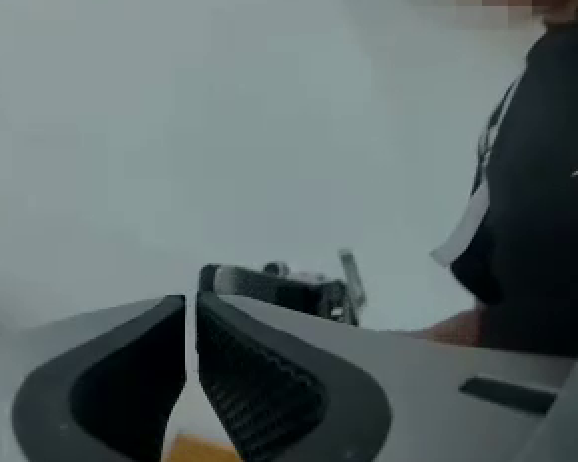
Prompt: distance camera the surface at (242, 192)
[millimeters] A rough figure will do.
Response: The camera is 651 millimetres from the surface at (242, 192).

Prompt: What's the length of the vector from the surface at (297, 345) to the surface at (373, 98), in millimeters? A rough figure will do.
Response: Looks like 810 millimetres.

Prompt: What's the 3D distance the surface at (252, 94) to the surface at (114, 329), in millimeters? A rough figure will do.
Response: Roughly 698 millimetres.

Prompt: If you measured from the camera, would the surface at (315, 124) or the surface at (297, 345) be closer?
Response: Should be the surface at (297, 345).

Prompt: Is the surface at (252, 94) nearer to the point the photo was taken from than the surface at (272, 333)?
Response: no

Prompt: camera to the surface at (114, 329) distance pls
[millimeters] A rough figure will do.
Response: The surface at (114, 329) sits about 80 millimetres away.

